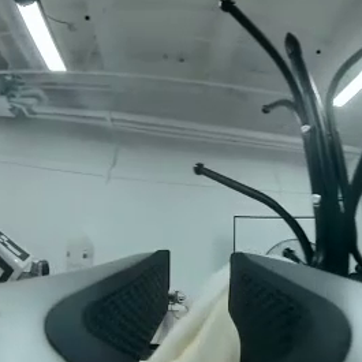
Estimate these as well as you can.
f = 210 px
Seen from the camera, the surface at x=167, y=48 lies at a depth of 7.7ft.
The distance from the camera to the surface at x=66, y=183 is 8.6ft.
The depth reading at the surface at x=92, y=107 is 9.2ft.
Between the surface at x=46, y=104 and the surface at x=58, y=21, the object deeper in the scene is the surface at x=46, y=104.
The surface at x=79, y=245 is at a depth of 7.6ft.
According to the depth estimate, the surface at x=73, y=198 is 8.5ft from the camera.
